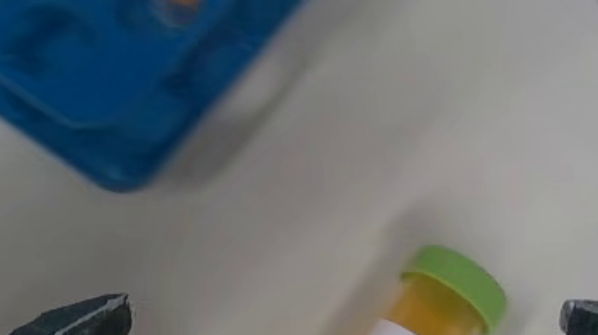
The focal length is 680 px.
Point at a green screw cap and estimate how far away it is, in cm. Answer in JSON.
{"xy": [455, 271], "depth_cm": 21.4}
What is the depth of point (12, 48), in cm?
20.3
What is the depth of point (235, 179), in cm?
24.5
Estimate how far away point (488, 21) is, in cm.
27.6
